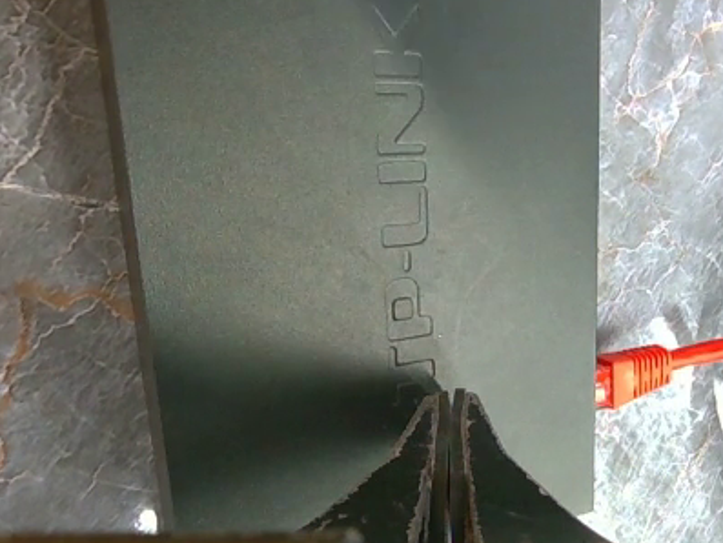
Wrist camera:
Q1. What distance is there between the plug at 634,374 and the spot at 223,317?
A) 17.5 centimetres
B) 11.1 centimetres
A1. B) 11.1 centimetres

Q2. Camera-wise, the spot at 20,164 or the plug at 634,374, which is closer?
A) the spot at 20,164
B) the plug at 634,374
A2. A) the spot at 20,164

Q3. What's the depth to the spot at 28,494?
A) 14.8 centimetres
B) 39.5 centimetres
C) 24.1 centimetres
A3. A) 14.8 centimetres

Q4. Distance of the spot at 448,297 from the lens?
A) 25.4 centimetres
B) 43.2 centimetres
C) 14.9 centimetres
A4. C) 14.9 centimetres

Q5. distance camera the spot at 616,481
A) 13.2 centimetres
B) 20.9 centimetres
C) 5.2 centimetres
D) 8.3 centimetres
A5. B) 20.9 centimetres

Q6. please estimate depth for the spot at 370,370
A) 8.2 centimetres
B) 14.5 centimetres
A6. B) 14.5 centimetres

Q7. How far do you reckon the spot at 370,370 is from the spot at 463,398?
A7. 2.0 centimetres

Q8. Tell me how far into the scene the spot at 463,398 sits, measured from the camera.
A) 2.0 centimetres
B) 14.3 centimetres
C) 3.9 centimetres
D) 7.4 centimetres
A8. B) 14.3 centimetres

